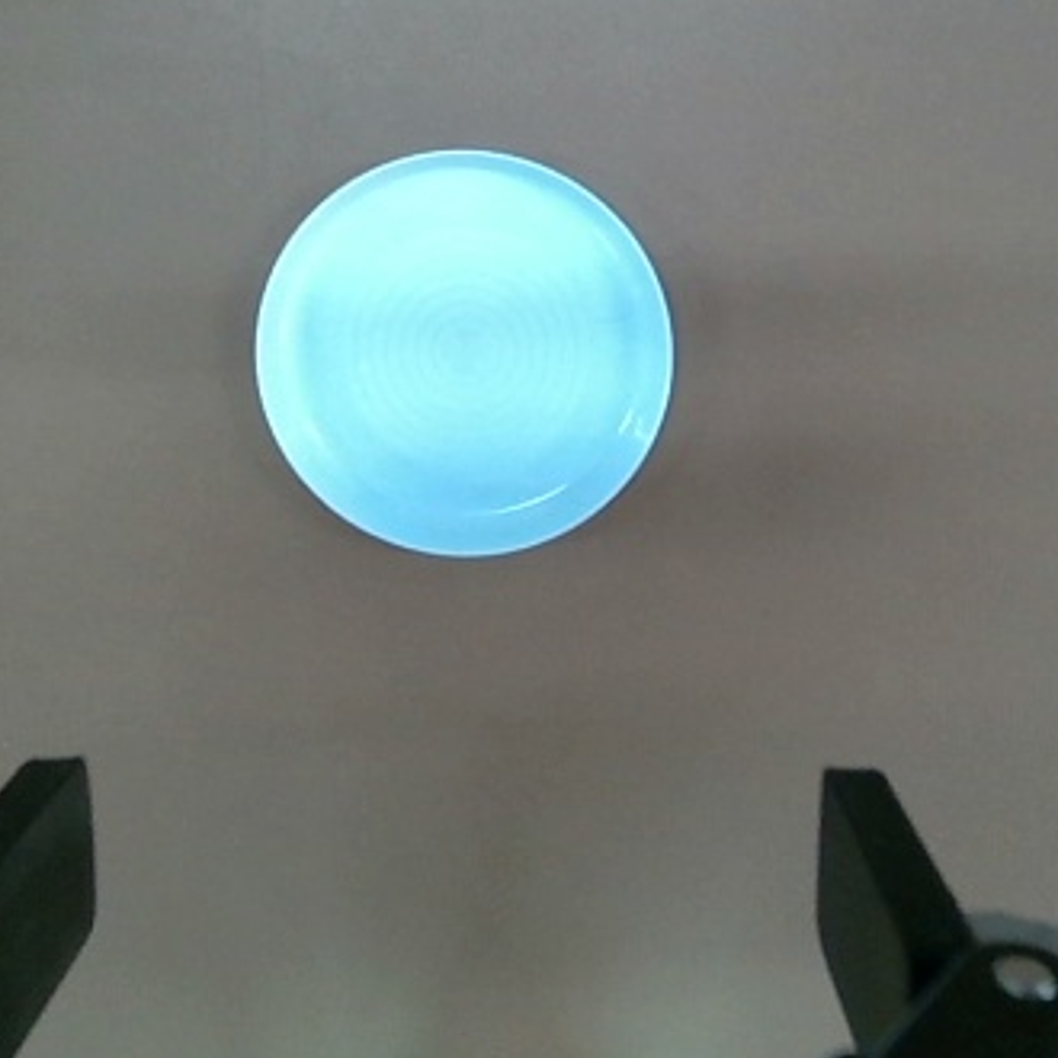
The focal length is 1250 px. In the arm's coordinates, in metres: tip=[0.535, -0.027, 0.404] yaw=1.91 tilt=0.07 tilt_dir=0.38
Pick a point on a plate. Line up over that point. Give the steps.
Plate: at (466, 351)
Going straight down, the gripper lands at: (514, 312)
Offset right in the image ≈ -0.022 m
Offset up in the image ≈ -0.018 m
Image right, in the arm's axes = (cos(yaw), sin(yaw)) = (cos(1.91), sin(1.91)) = (-0.333, 0.943)
Image up, in the arm's axes = (-sin(yaw), cos(yaw)) = (-0.943, -0.333)
Move = offset right × image right + offset up × image up = -0.022 × (-0.333, 0.943) + (-0.018) × (-0.943, -0.333) = (0.024, -0.015) m
New position = tip + move = (0.535, -0.027) + (0.024, -0.015) = (0.559, -0.042) m
Length of the move = √(0.024² + (-0.015)²) = 0.028 m
Lined up already (within 0.02 m)? 0.028 ≥ 0.02, so no
